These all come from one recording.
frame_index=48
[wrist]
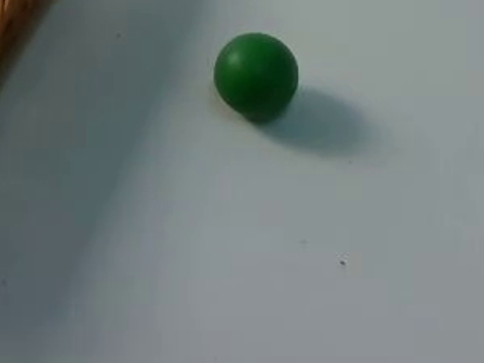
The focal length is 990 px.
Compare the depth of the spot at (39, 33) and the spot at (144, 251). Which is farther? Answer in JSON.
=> {"estimate": "spot at (39, 33)"}
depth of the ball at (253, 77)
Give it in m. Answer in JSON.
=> {"estimate_m": 0.485}
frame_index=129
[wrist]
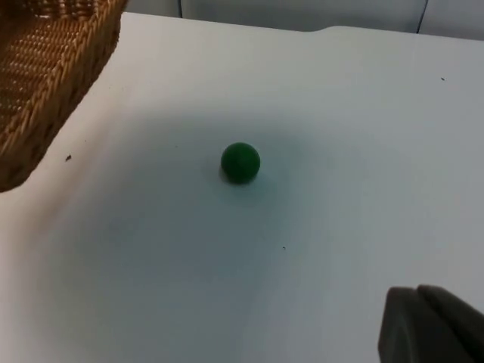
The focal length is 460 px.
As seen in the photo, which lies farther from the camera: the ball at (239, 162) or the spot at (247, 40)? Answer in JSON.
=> {"estimate": "spot at (247, 40)"}
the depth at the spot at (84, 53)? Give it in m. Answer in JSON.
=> {"estimate_m": 0.384}
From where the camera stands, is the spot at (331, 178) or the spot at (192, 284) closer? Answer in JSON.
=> {"estimate": "spot at (192, 284)"}
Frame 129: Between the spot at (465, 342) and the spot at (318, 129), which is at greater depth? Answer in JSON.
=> {"estimate": "spot at (318, 129)"}
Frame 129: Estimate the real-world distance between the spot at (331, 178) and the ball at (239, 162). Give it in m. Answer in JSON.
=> {"estimate_m": 0.108}
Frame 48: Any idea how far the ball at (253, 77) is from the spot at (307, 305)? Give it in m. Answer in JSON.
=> {"estimate_m": 0.117}
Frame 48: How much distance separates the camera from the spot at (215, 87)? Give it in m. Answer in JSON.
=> {"estimate_m": 0.503}
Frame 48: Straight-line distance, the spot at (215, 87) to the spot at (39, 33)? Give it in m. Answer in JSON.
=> {"estimate_m": 0.117}
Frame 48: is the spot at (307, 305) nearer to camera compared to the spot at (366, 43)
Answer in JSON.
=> {"estimate": true}
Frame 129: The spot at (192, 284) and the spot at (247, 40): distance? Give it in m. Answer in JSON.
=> {"estimate_m": 0.432}
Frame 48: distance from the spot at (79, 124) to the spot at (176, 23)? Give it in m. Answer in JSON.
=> {"estimate_m": 0.092}
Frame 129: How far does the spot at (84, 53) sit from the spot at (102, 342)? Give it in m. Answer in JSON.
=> {"estimate_m": 0.243}
